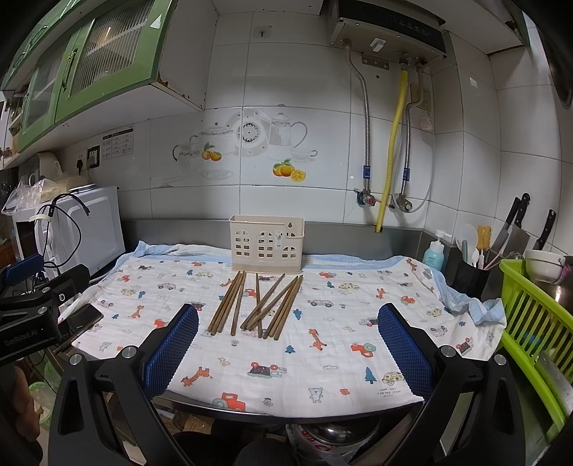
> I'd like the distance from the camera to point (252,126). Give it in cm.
59.1 cm
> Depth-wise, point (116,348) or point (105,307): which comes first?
Point (116,348)
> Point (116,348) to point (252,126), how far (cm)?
65.8 cm
